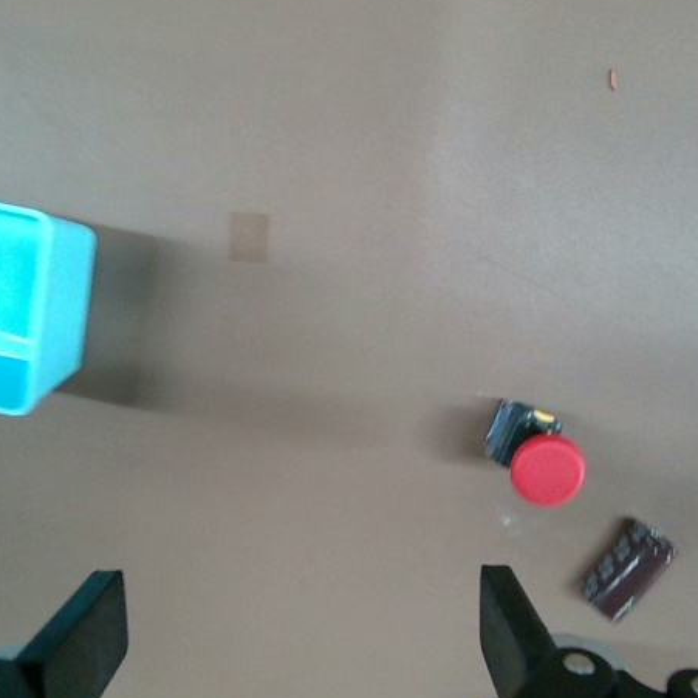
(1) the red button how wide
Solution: ~3.7 centimeters
